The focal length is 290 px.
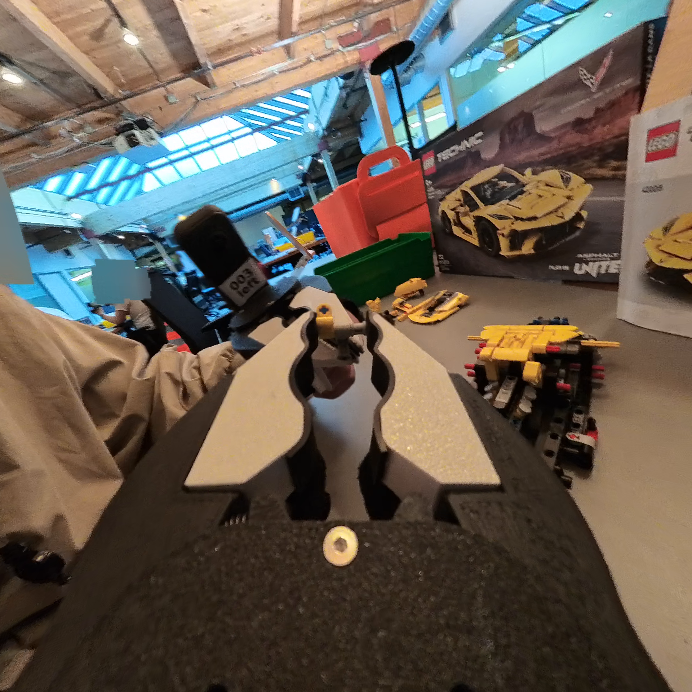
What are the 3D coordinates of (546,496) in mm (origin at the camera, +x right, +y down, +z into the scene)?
(42, 31, 60)

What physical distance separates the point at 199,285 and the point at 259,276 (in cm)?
478.3

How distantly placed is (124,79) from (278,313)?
567.7 cm

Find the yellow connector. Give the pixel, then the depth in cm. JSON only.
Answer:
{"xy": [324, 318], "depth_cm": 14.3}

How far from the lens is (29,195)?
4.76m

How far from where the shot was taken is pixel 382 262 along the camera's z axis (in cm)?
67.0

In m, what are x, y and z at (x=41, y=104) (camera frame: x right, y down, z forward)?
(-3.732, -2.962, 3.564)

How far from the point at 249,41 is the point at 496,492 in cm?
596.3

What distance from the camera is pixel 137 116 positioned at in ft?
12.96

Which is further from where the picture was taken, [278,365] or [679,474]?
[679,474]

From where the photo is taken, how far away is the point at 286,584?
4.5 centimetres

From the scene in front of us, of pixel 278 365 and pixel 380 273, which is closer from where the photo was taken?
pixel 278 365

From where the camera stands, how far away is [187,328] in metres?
1.30

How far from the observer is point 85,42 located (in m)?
3.11

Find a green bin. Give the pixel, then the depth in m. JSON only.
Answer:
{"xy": [374, 262], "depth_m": 0.665}

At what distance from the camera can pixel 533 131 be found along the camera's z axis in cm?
40.0

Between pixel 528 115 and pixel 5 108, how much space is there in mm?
5755

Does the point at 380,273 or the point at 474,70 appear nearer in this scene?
the point at 380,273

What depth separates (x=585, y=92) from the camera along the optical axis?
0.34m

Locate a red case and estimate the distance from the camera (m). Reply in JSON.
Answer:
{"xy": [378, 202], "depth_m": 0.833}
